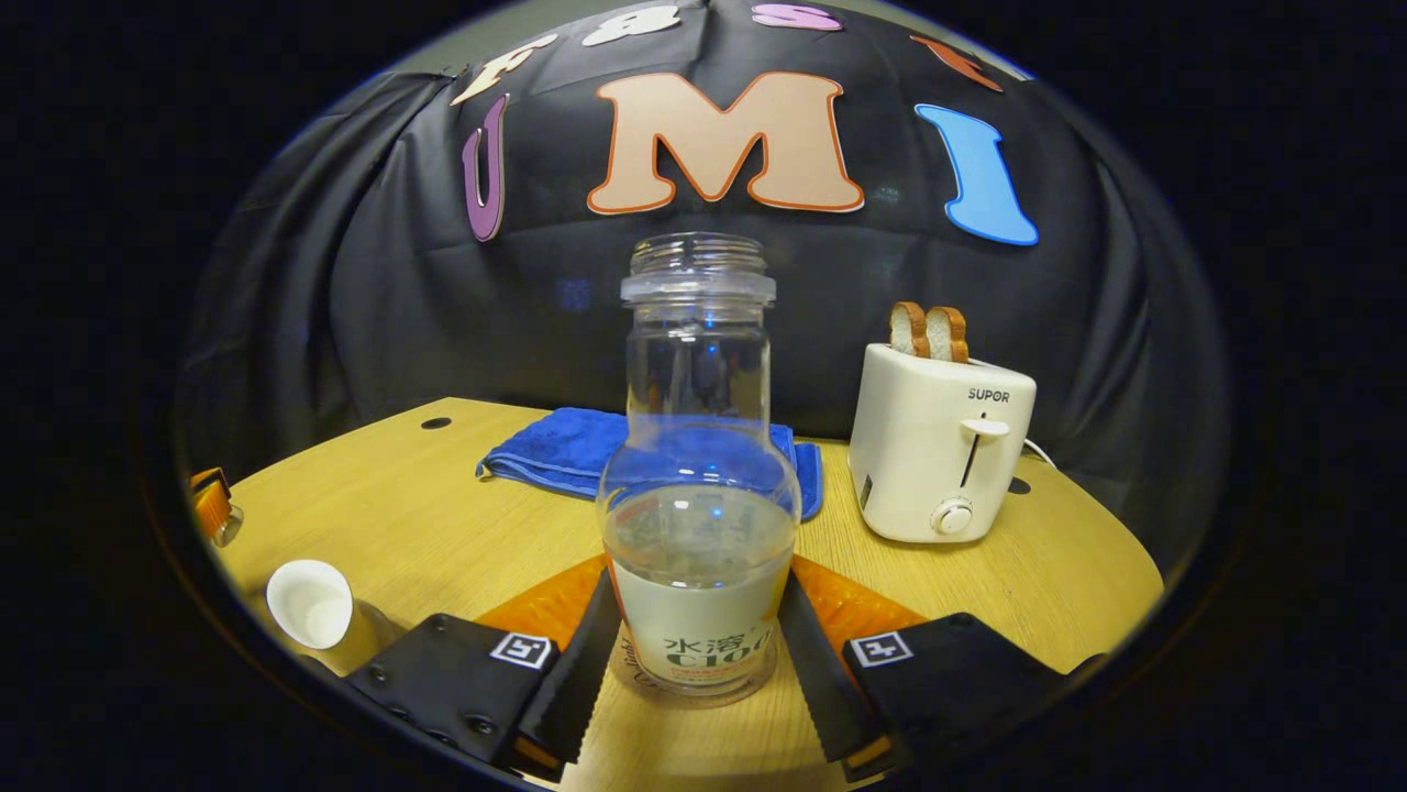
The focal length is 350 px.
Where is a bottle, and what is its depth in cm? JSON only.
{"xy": [700, 491], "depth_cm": 8.7}
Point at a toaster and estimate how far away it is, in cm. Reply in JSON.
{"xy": [940, 410], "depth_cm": 19.9}
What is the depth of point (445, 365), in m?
0.579
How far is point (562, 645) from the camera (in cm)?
6.9
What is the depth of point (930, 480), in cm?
21.1
